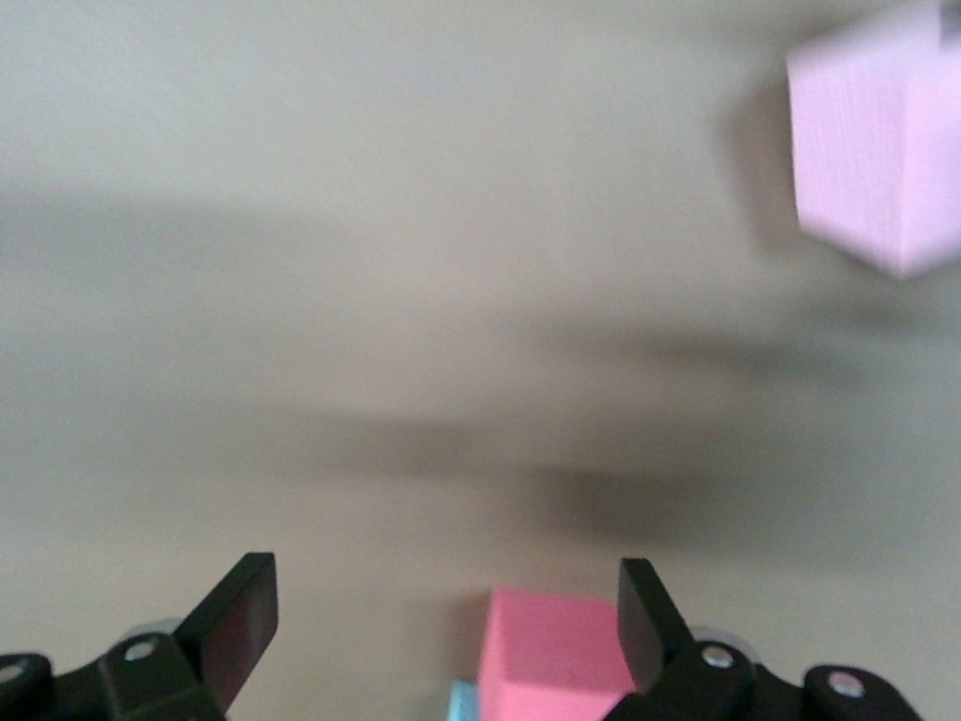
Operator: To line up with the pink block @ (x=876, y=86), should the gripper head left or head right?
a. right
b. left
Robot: a
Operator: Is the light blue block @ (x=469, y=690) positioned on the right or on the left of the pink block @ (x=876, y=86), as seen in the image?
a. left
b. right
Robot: a
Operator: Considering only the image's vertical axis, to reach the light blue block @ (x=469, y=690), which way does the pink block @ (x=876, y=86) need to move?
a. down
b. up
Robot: a
